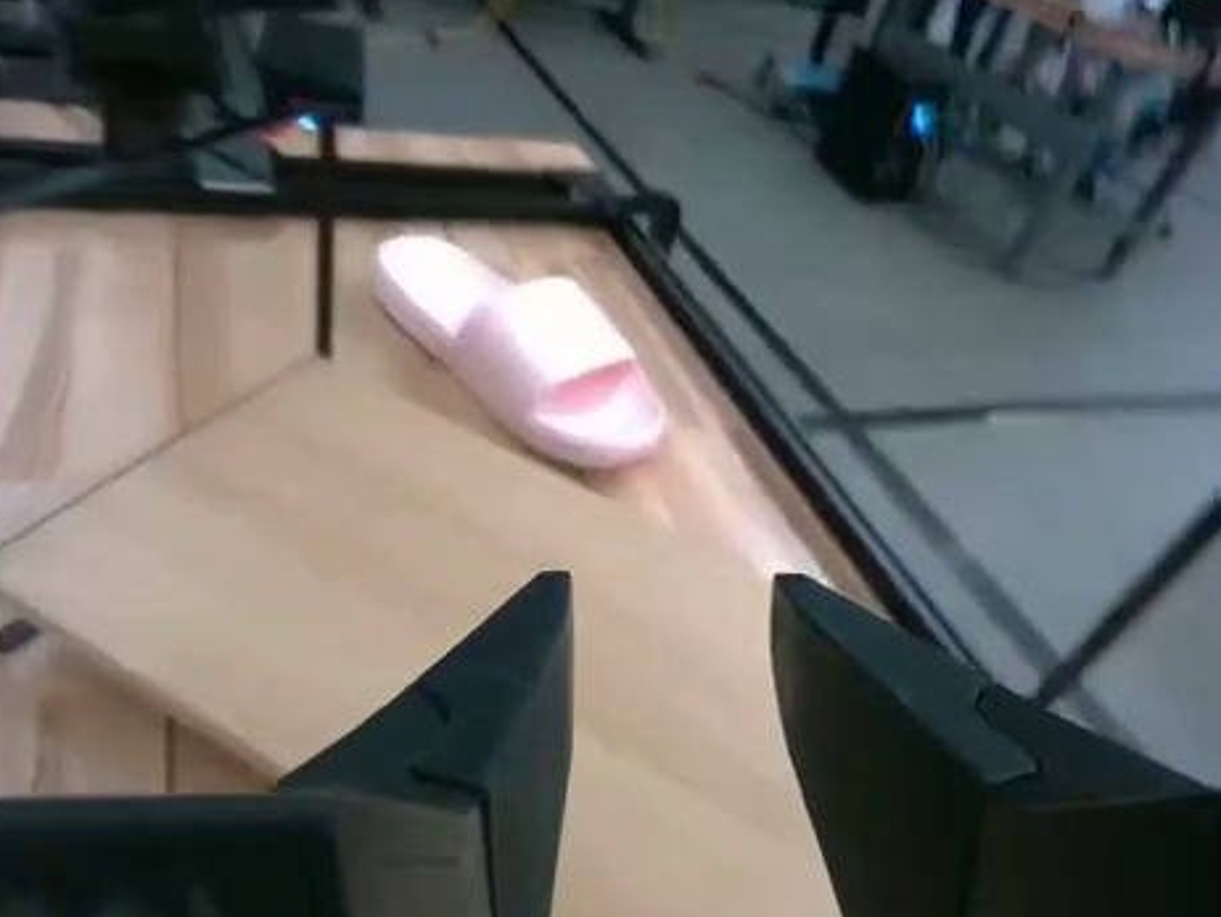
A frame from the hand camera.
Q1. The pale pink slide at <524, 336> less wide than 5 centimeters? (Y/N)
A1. N

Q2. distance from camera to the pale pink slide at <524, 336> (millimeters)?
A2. 516 millimeters

